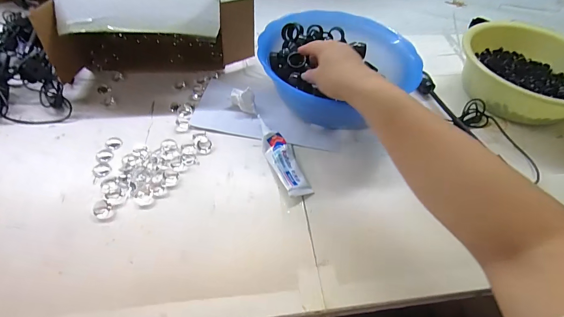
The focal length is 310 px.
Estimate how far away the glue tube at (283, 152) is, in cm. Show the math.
Endpoints: (258, 114), (302, 196)
Physical span: about 13.2 cm
Span in pixels = sqrt((302 - 258)^2 + (196 - 114)^2) = 93 px
Distance = focal length * physical span / span in pixels = 310 * 13.2 / 93 = 44.0 cm
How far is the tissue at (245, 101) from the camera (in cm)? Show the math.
Endpoints: (247, 87), (247, 113)
Physical span: about 4.2 cm
Span in pixels = 113 - 87 = 26 px
Distance = focal length * physical span / span in pixels = 310 * 4.2 / 26 = 50.1 cm
